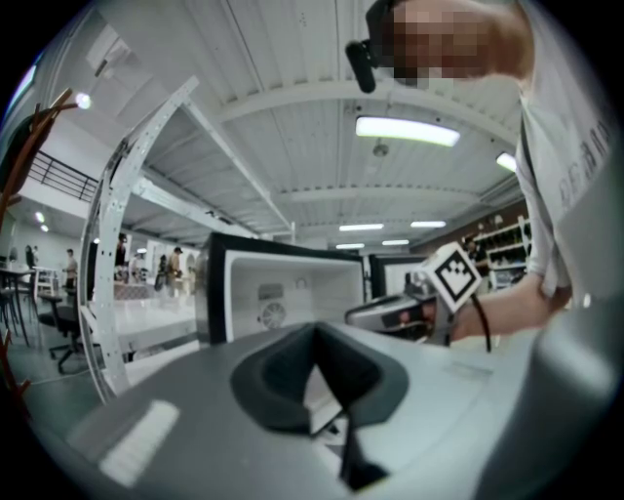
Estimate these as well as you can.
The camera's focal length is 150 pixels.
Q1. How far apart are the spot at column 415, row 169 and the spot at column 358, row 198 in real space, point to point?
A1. 123 cm.

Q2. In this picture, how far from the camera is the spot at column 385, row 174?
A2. 228 cm.

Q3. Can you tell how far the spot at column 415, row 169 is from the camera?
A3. 206 cm.

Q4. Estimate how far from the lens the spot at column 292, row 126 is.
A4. 141 cm.

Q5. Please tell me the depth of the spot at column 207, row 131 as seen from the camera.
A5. 47 cm.

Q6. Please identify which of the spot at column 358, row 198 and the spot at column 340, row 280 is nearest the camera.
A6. The spot at column 340, row 280.

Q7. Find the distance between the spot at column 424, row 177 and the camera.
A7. 223 cm.

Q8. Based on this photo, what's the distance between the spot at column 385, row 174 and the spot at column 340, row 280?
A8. 261 cm.

